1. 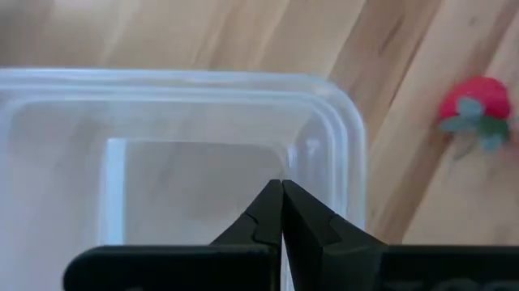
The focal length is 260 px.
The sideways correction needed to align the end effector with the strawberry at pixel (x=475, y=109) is 12.1 cm right.
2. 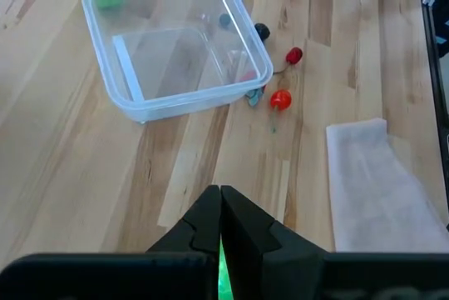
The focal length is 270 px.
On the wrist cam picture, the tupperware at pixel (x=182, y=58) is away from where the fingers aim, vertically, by 5.0 cm up.
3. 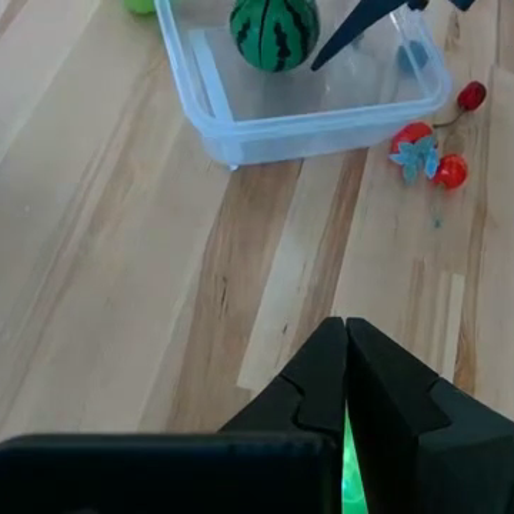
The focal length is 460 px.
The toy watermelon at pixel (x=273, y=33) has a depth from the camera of 30.3 cm.
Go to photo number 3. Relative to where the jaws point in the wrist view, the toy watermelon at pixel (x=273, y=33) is 9.3 cm up.
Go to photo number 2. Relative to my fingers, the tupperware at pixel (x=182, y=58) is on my left.
